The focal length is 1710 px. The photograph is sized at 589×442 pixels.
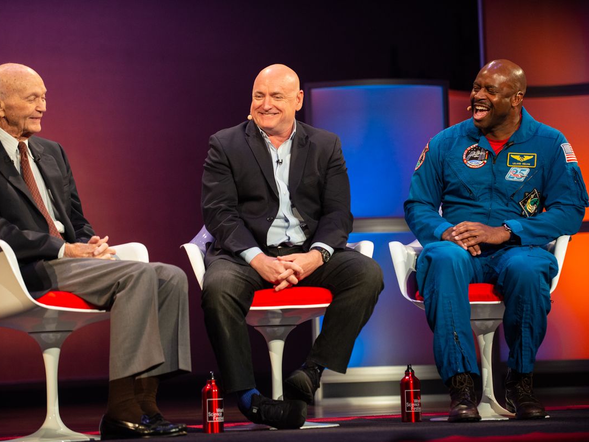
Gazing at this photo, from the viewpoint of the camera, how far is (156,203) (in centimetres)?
1306

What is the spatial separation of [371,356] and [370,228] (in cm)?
76

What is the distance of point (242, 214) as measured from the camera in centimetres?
740

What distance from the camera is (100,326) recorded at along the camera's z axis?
12.8 m

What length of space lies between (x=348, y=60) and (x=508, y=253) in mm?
6420

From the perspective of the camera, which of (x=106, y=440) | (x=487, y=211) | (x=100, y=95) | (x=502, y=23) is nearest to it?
(x=106, y=440)

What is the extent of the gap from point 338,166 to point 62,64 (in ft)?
18.3

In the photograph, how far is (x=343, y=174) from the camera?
7638mm

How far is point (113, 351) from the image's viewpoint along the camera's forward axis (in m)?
6.11

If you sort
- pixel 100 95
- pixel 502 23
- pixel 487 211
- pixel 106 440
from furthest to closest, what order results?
pixel 100 95 → pixel 502 23 → pixel 487 211 → pixel 106 440

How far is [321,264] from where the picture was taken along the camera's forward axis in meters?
7.10

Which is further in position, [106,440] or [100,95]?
[100,95]

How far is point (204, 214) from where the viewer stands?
23.9 feet

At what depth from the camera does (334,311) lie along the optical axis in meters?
6.76

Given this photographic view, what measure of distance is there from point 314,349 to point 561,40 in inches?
174

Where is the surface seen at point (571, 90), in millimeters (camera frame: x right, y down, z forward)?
(1685, -795, 10412)

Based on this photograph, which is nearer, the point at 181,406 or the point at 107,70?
the point at 181,406

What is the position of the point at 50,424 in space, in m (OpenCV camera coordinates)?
(-0.93, 0.78, 6.54)

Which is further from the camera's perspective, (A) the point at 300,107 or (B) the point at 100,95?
(B) the point at 100,95

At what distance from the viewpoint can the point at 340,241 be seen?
7219mm

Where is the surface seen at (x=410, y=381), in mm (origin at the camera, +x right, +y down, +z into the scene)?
(454, 631, 6732)

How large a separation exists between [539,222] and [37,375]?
5998 millimetres

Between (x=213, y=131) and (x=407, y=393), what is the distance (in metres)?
6.64
